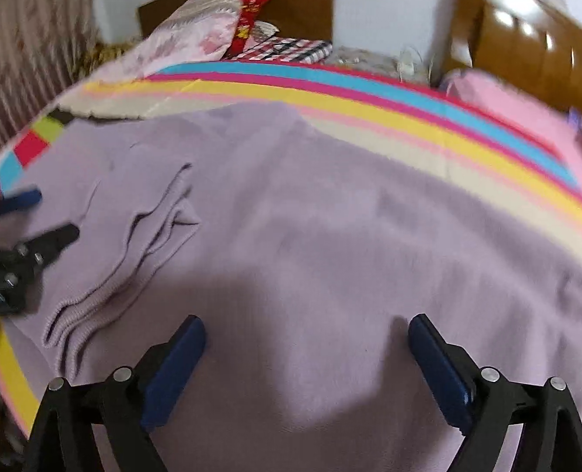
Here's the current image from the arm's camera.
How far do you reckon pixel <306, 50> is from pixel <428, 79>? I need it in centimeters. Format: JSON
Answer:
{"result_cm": 57.4}
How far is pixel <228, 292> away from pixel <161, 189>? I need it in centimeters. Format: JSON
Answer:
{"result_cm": 7.3}
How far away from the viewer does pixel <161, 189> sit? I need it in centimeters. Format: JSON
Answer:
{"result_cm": 14.6}
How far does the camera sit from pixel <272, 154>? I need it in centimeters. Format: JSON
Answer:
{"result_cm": 20.8}
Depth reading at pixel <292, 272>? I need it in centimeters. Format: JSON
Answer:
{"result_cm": 14.7}
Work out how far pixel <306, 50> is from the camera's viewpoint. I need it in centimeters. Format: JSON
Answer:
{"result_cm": 104.1}
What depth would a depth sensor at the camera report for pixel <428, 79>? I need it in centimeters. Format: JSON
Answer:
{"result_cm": 94.6}
